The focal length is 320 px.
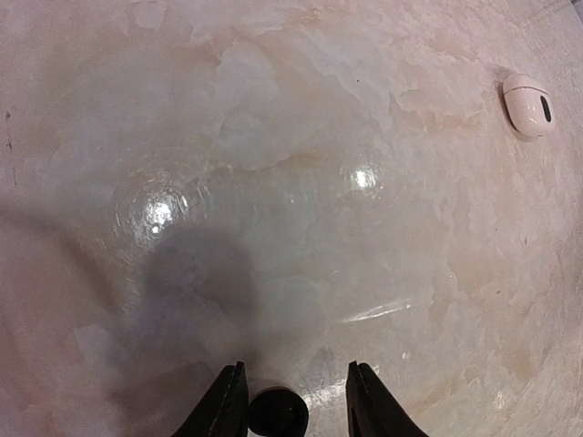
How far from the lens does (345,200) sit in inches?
5.04

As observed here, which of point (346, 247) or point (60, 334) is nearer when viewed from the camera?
point (60, 334)

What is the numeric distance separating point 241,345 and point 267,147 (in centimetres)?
7.3

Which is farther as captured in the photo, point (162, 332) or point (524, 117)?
point (524, 117)

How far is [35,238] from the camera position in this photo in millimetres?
87

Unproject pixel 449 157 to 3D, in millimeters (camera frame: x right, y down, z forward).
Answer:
(82, -32, 152)

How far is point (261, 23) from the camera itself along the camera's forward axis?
124 mm

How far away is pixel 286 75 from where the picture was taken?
0.12 meters

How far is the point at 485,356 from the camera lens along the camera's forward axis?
151 millimetres

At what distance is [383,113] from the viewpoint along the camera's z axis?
140 millimetres

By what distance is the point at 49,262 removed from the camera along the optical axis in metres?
0.09

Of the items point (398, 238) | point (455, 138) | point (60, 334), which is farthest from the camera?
point (455, 138)

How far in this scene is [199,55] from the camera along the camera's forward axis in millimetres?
113

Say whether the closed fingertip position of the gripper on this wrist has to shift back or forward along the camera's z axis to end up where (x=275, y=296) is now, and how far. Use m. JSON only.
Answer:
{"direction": "forward", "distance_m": 0.020}

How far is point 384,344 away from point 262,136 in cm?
10.0

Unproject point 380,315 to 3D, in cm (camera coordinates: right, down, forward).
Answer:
(3.7, 4.1, 12.8)

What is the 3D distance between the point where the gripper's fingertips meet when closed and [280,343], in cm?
2.0

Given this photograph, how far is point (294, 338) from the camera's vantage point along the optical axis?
0.12 m

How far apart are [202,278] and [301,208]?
0.146ft

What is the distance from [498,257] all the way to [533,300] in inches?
2.27

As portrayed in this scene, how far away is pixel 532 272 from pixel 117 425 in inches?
9.65

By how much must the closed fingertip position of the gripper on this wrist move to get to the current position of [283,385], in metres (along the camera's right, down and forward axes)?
(-0.005, 0.013, 0.017)

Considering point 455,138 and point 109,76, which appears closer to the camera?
point 109,76

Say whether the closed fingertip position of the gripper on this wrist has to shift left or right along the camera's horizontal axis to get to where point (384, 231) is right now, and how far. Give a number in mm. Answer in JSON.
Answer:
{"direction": "right", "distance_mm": 38}

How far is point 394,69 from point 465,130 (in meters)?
0.06

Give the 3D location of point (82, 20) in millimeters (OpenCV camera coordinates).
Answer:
(-88, -84, 97)

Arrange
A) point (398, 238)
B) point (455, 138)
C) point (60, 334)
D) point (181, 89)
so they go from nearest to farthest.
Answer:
point (60, 334)
point (181, 89)
point (398, 238)
point (455, 138)
